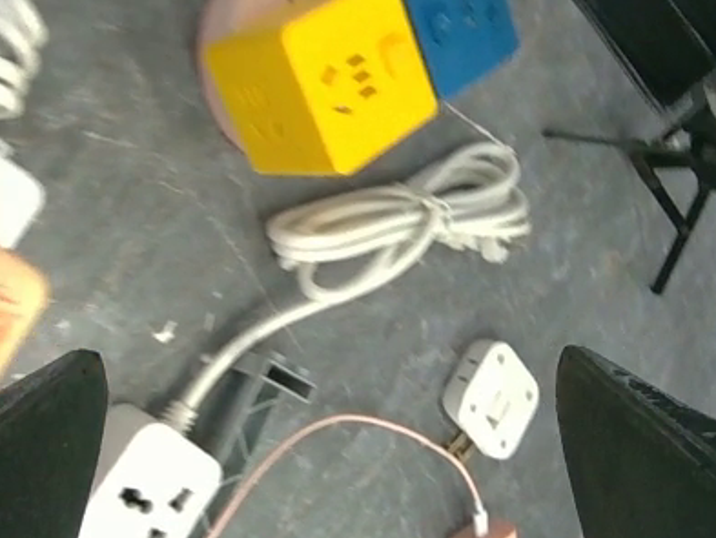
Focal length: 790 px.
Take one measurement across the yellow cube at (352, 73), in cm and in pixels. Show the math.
Real span ≈ 7.9 cm
Endpoints: (235, 126), (416, 45)
Span in pixels = √((416 − 235)² + (126 − 45)²) = 198 px
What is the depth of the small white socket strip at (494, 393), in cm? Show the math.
Real span ≈ 5.8 cm
Endpoints: (470, 438), (515, 355)
Span in pixels = √((515 − 470)² + (438 − 355)²) = 94 px
Distance from the camera = focal length × real span ÷ span in pixels = 790 × 5.8 ÷ 94 = 48.7 cm
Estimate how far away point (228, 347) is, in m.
0.360
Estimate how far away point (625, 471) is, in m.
0.111
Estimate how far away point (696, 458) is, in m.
0.090
